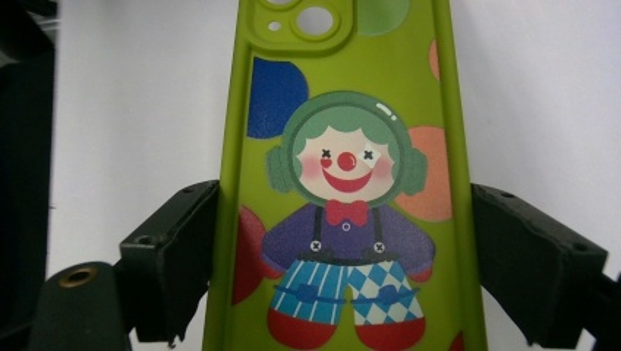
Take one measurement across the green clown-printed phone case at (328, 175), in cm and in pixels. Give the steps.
Real span ≈ 6.5 cm
Edges: (221, 175), (466, 175)
Span in the image = 466 − 221 = 245 px
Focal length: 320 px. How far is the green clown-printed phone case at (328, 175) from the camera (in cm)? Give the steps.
Depth = focal length × real span / span in the image = 320 × 6.5 / 245 = 8.5 cm
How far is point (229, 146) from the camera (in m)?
0.088
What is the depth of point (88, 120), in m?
0.196
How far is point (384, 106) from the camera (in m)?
0.091
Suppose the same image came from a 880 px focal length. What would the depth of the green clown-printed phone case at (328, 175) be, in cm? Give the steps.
Depth = focal length × real span / span in the image = 880 × 6.5 / 245 = 23.3 cm
